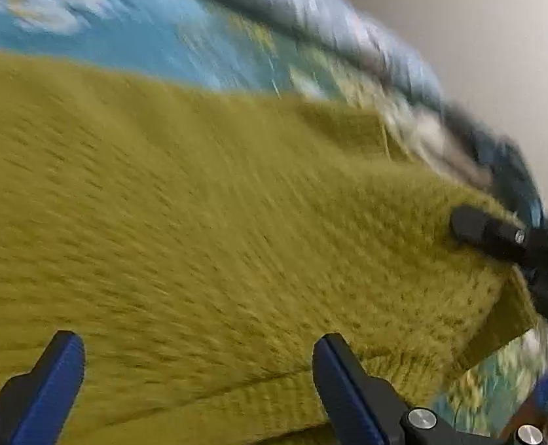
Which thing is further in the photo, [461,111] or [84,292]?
[461,111]

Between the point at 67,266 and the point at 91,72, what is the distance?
0.453 ft

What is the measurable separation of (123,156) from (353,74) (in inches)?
26.40

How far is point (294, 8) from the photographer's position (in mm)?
680

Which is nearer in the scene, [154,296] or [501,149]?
[154,296]

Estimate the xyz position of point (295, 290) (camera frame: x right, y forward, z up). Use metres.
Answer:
(0.011, 0.197, -0.034)

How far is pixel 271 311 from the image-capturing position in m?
0.186

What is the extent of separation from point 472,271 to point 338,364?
138mm

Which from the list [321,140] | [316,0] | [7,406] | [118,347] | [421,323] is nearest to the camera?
[7,406]

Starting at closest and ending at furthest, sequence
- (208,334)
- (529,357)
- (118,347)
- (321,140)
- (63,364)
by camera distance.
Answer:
(63,364) → (118,347) → (208,334) → (321,140) → (529,357)

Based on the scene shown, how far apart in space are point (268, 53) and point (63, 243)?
18.99 inches

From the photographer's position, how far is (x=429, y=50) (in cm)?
231.8

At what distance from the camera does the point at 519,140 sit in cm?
188.8

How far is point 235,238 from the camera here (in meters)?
0.206

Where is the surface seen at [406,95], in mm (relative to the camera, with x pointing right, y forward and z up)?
(348, 951, 318)

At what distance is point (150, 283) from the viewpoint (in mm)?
165

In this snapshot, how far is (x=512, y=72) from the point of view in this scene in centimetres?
189.9

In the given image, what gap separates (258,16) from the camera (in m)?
0.664

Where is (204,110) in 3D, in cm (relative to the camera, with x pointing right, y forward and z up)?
(-4.5, 26.1, 7.5)

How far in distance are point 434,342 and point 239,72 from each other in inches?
14.49

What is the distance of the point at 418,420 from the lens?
77 millimetres

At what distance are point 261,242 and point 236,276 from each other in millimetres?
28

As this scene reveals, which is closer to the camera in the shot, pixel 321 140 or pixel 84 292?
pixel 84 292
